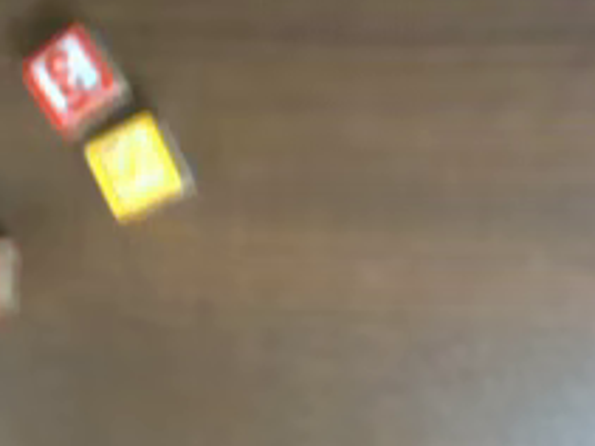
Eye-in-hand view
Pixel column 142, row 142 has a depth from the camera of 361 mm.
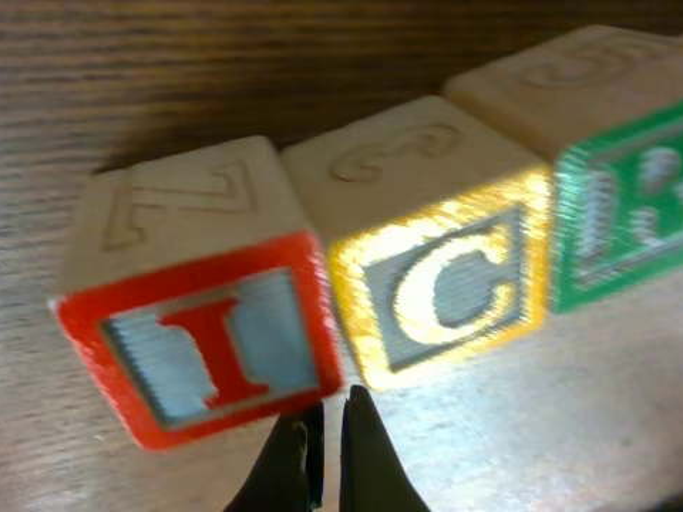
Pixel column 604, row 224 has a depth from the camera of 64 mm.
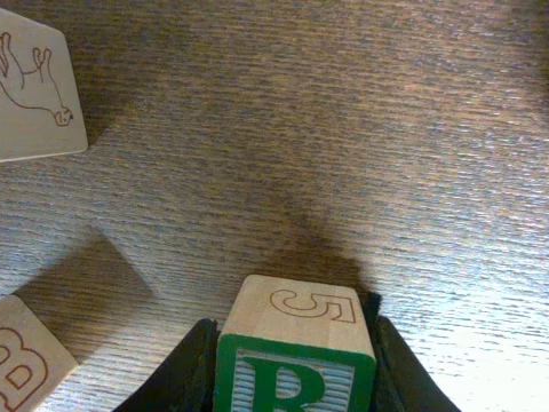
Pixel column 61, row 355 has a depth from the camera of 110 mm.
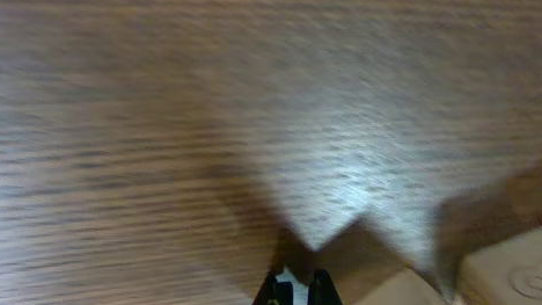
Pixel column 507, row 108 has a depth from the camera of 83 mm.
